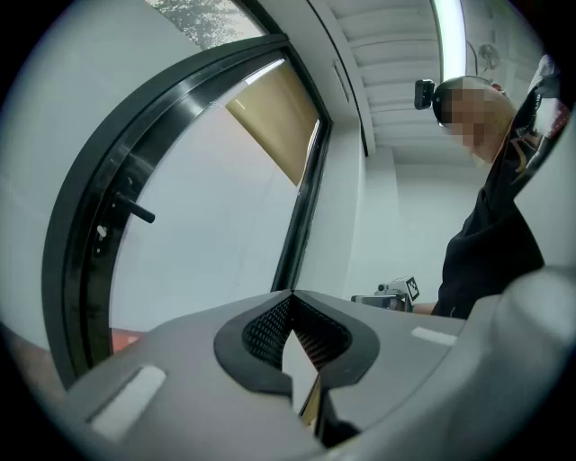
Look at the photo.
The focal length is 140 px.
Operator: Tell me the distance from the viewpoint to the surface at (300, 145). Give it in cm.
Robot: 79.6
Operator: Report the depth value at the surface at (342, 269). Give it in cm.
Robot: 68.2
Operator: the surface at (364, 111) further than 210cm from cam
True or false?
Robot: False
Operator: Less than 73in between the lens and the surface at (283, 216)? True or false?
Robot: True
